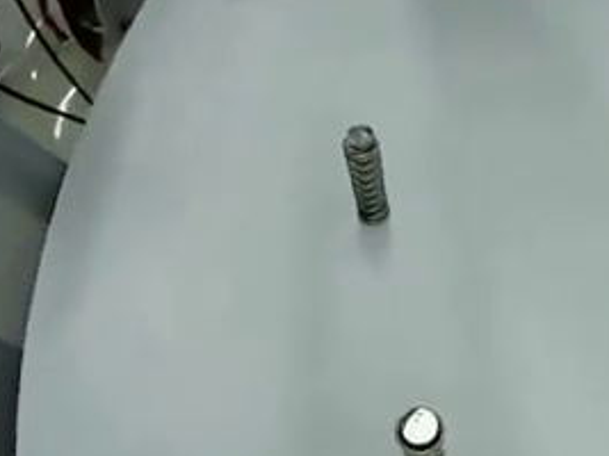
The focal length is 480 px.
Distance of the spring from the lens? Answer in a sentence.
It's 21.4 cm away.

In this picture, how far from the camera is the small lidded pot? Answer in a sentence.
I don't see the small lidded pot anywhere in the frame.

